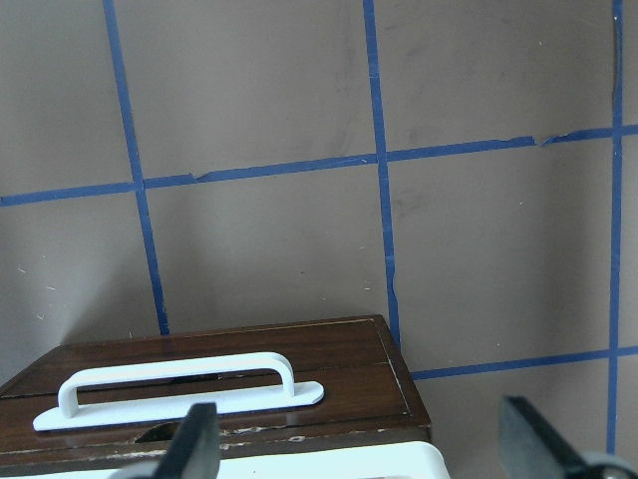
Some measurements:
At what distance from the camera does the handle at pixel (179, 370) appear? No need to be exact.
roughly 32cm

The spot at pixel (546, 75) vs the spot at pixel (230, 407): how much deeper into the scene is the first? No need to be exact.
roughly 13cm

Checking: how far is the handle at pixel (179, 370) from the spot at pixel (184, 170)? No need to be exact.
roughly 21cm

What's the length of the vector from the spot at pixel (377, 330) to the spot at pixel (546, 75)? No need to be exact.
roughly 30cm

